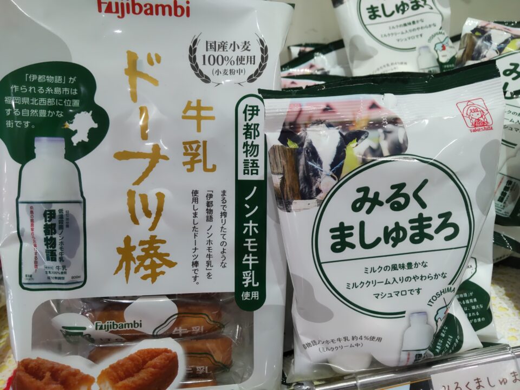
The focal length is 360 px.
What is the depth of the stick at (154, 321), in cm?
23.5
